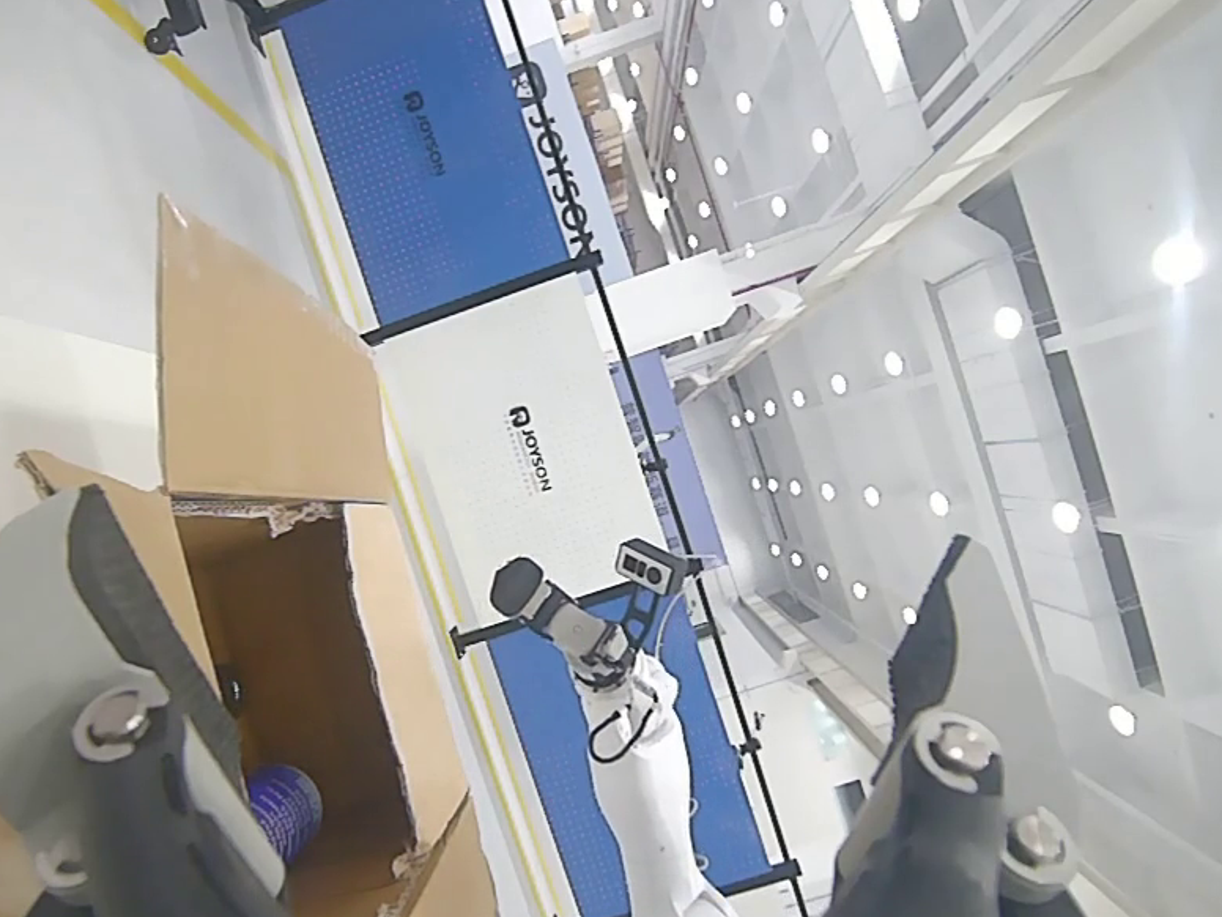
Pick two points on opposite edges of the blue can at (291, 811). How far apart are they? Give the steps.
Real span: about 5.6 cm
Opposite edges: (266, 768), (309, 841)
Span in the image = sqrt((309 - 266)^2 + (841 - 768)^2) = 85 px
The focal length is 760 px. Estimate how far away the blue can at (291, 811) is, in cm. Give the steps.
Distance = focal length * real span / span in the image = 760 * 5.6 / 85 = 50.1 cm
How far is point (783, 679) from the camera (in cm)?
634.6
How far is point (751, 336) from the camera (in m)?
6.523
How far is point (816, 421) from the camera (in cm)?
693.9
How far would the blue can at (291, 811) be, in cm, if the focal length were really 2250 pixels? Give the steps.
Distance = focal length * real span / span in the image = 2250 * 5.6 / 85 = 148.2 cm
